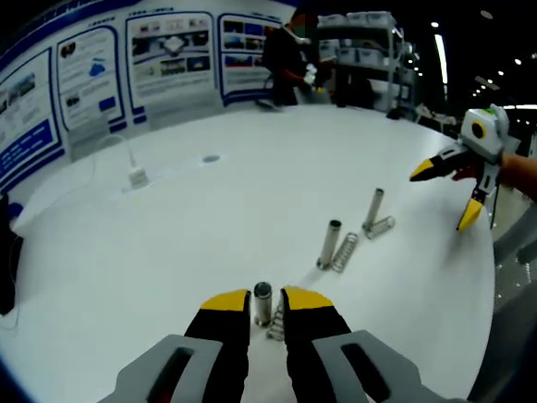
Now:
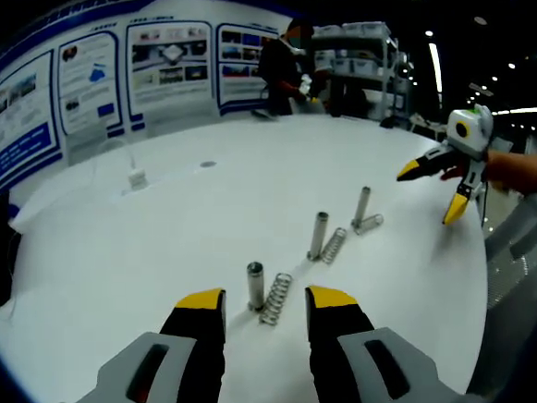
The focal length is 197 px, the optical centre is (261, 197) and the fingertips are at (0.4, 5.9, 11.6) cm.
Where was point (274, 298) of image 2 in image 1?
[281, 312]
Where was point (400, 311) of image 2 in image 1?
[408, 320]
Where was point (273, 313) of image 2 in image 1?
[281, 326]
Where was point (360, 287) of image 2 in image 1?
[368, 296]
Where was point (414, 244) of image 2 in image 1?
[425, 248]
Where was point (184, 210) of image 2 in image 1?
[186, 210]
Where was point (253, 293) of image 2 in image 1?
[260, 309]
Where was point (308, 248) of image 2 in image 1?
[318, 255]
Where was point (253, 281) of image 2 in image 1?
[260, 300]
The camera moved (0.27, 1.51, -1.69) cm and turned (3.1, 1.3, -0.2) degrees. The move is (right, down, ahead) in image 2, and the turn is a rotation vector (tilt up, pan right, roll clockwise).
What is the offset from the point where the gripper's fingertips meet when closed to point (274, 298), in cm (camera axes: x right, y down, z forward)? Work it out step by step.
Same point in image 1: (281, 312)
Lens distortion: too large to triangulate
Depth ≈ 16.3 cm
Right of the camera ≈ 1.1 cm
Down from the camera ≈ 9.1 cm
Offset = (right, down, depth) - fingertips = (1.1, 9.1, 16.3) - (0.4, 5.9, 11.6) = (0.7, 3.2, 4.7) cm
Between the fingers? no
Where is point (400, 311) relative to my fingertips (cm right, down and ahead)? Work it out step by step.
Same point in image 1: (408, 320)
Lens distortion: too large to triangulate
Depth ≈ 13.1 cm
Right of the camera ≈ 13.5 cm
Down from the camera ≈ 11.1 cm
Offset = (right, down, depth) - fingertips = (13.5, 11.1, 13.1) - (0.4, 5.9, 11.6) = (13.1, 5.2, 1.5) cm
Between the fingers? no
